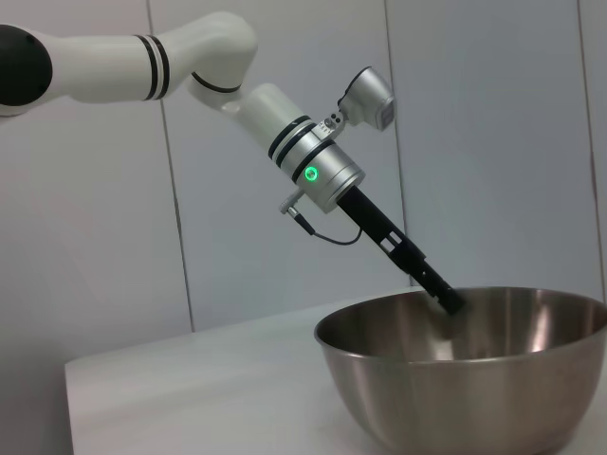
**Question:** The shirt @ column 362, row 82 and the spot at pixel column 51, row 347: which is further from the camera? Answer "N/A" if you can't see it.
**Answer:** N/A

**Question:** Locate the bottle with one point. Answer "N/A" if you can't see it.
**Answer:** N/A

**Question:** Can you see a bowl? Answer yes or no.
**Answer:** yes

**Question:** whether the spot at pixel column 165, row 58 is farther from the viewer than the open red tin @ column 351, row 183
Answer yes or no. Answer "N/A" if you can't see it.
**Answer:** N/A

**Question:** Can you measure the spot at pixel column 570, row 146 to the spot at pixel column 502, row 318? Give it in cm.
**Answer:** 30.1

